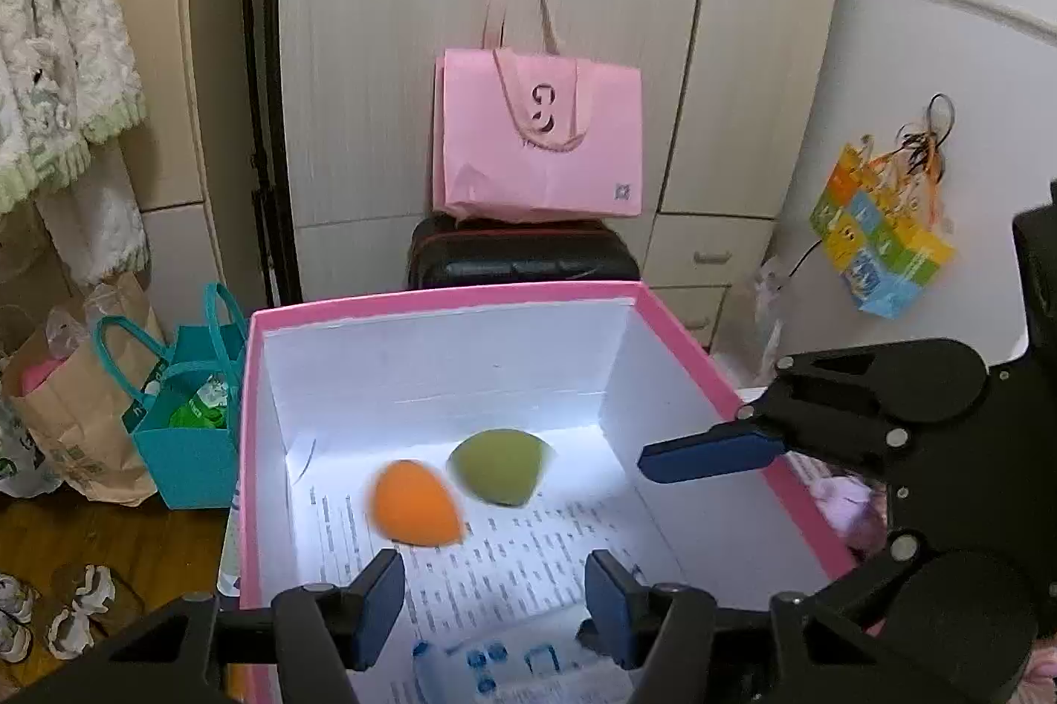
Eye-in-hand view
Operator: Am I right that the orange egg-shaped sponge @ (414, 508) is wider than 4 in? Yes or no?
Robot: no
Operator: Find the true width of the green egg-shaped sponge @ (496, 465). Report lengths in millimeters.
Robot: 51 mm
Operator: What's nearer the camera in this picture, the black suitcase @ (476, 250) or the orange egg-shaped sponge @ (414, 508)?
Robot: the orange egg-shaped sponge
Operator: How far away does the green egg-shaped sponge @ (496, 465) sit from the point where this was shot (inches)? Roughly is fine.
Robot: 12 in
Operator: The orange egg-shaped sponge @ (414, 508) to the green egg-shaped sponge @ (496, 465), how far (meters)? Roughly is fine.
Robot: 0.05 m
